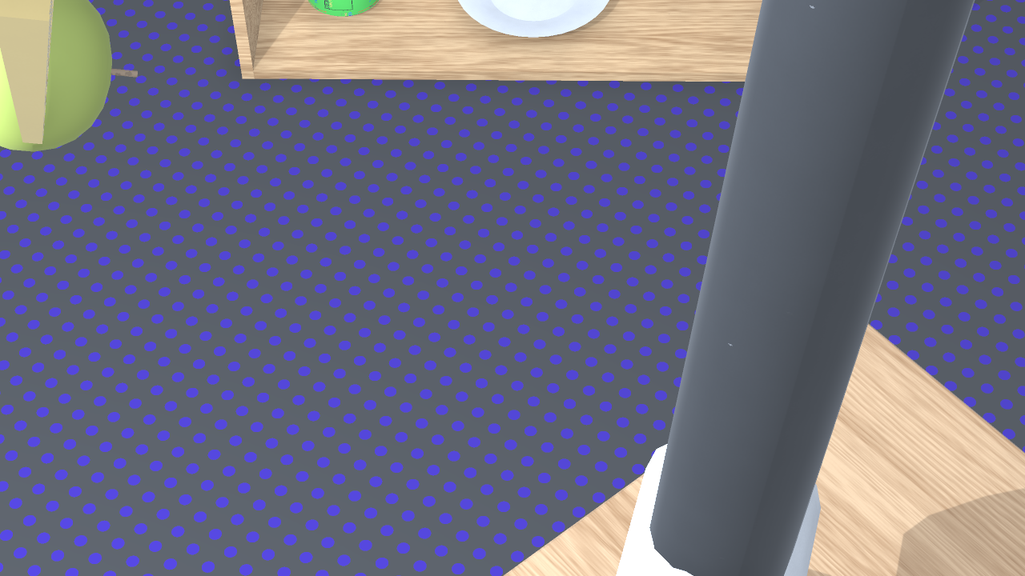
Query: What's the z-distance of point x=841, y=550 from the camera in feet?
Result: 3.5ft.
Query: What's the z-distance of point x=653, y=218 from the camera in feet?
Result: 6.6ft.
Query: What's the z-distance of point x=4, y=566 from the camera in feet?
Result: 5.8ft.
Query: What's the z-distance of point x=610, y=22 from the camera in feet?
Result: 7.1ft.
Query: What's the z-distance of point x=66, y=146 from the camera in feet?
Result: 6.8ft.
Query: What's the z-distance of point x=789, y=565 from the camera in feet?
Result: 2.9ft.
